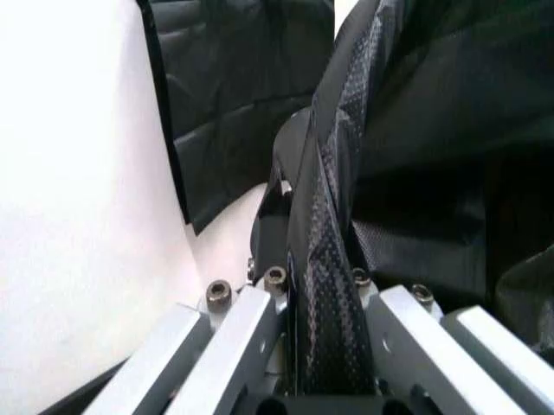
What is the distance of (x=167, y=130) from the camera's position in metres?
0.417

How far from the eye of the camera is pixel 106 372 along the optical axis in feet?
1.490

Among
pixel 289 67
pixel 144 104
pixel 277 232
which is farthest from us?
pixel 289 67

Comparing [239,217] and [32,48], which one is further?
[239,217]

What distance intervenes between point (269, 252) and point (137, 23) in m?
0.358

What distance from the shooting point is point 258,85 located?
46.3 cm

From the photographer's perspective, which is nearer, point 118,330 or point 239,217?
point 118,330

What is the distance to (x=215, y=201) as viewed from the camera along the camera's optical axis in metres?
0.459

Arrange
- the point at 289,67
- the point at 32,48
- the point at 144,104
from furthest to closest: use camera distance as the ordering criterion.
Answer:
the point at 289,67 → the point at 144,104 → the point at 32,48

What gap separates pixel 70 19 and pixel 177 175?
0.193 metres

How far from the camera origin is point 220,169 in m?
0.457

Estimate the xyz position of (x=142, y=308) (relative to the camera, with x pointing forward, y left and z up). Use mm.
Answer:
(466, 221, -124)

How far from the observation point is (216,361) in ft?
0.215

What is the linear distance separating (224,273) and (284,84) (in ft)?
0.937

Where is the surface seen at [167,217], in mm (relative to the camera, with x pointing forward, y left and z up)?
(453, 174, -10)

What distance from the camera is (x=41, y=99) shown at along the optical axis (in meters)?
0.326

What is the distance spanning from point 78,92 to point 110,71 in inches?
1.68

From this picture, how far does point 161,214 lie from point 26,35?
0.736 feet

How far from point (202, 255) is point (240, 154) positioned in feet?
0.506

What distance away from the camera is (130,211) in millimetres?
417

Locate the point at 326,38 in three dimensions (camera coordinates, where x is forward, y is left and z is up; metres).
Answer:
(0.472, -0.087, 0.216)

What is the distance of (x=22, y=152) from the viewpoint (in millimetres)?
327

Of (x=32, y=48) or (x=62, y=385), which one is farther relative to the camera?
(x=62, y=385)
